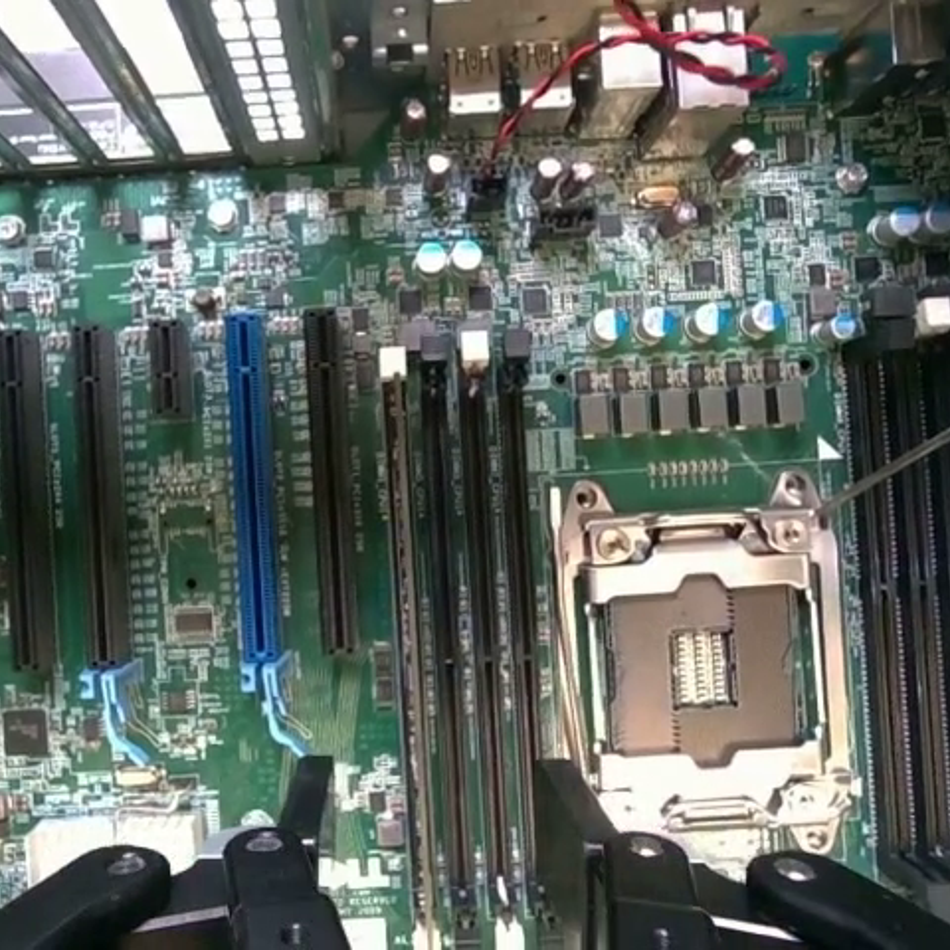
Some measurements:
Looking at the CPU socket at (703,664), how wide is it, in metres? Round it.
Roughly 0.08 m.
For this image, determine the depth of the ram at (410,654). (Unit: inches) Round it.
Roughly 8 in.
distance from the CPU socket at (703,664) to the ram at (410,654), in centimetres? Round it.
Roughly 8 cm.
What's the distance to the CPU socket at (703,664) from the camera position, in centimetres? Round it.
Roughly 21 cm.
